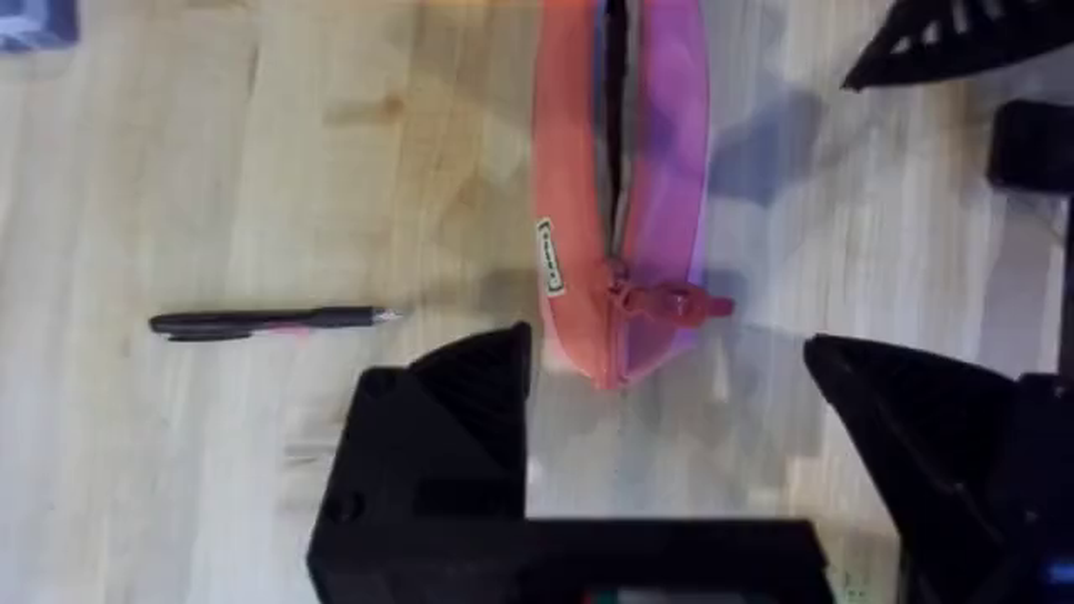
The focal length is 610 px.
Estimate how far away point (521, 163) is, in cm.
34.1
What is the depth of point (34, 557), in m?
0.350
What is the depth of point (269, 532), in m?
0.340
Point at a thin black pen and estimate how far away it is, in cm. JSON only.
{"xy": [271, 319], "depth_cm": 33.9}
